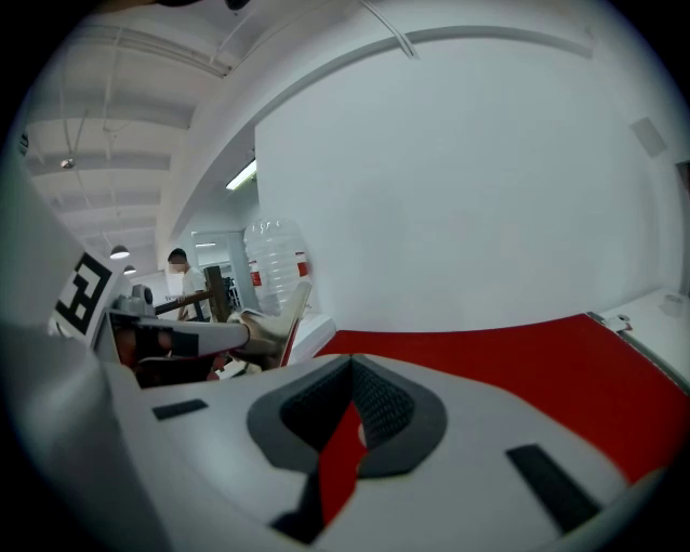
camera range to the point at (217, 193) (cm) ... 325.5
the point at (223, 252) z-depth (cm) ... 380.2
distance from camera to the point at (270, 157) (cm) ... 78.2
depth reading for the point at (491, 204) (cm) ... 41.8
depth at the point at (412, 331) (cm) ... 64.0
